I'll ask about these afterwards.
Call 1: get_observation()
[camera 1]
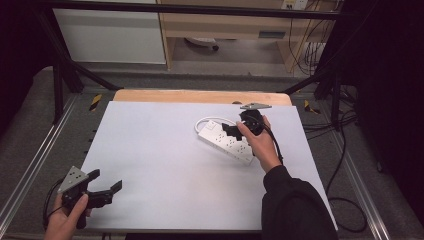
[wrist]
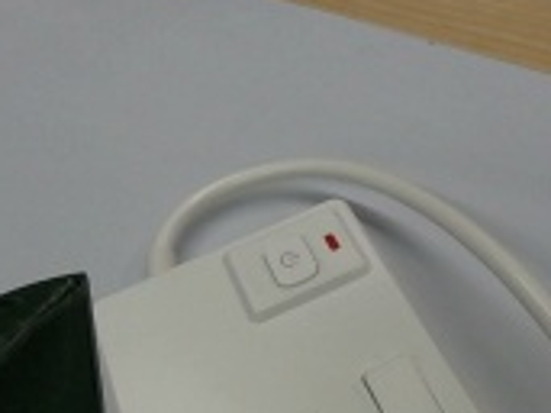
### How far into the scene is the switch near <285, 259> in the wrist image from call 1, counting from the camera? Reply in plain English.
The depth at the switch near <285, 259> in the wrist image from call 1 is 21.0 cm.

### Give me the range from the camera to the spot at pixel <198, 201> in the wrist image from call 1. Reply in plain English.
Seen from the camera, the spot at pixel <198, 201> in the wrist image from call 1 lies at a depth of 25.4 cm.

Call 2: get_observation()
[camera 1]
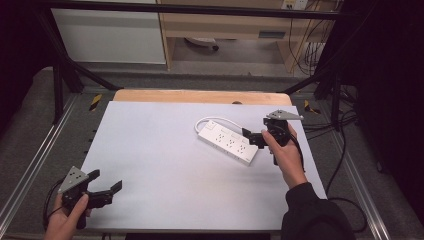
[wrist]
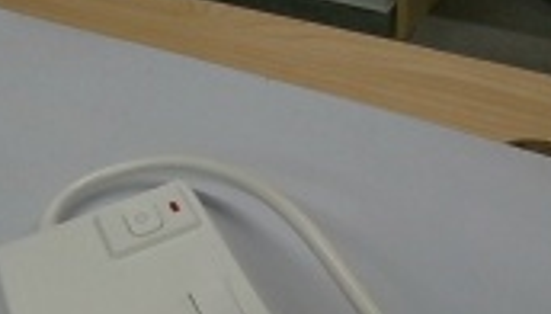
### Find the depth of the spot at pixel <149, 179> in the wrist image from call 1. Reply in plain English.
The spot at pixel <149, 179> in the wrist image from call 1 has a depth from the camera of 28.5 cm.

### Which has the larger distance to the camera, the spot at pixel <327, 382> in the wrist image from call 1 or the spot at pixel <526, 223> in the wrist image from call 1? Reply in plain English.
Of the two, the spot at pixel <327, 382> in the wrist image from call 1 and the spot at pixel <526, 223> in the wrist image from call 1, the farther is the spot at pixel <526, 223> in the wrist image from call 1.

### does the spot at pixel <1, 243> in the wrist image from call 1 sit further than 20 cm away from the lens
yep

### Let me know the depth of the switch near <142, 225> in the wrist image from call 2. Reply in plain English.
From where the picture was taken, the switch near <142, 225> in the wrist image from call 2 is about 27.7 cm away.

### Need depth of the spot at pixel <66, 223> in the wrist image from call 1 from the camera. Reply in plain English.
The depth at the spot at pixel <66, 223> in the wrist image from call 1 is 27.7 cm.

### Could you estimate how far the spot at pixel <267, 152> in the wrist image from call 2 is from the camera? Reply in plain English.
The distance from the camera to the spot at pixel <267, 152> in the wrist image from call 2 is 34.9 cm.

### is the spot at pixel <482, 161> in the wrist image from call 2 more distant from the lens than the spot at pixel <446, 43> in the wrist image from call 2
nope

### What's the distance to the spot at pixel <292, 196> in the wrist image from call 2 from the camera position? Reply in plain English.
In camera coordinates, the spot at pixel <292, 196> in the wrist image from call 2 has a depth of 32.3 cm.

